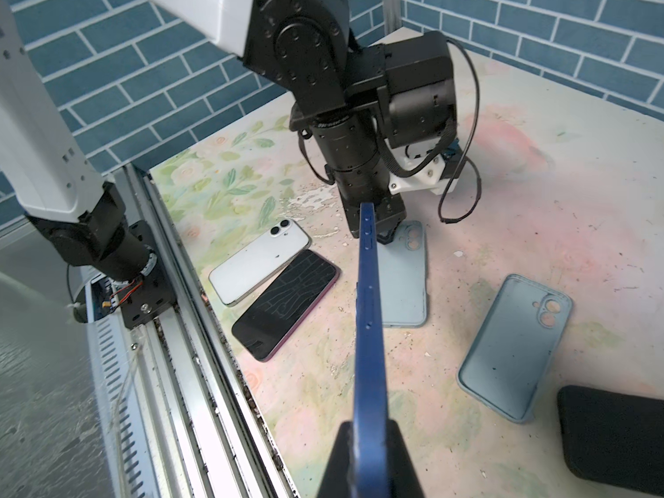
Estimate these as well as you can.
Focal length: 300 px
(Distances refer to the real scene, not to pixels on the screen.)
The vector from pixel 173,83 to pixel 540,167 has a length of 70cm.
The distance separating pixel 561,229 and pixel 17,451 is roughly 72cm.
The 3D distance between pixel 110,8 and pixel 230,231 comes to 40cm.
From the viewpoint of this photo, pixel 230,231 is 51cm away.
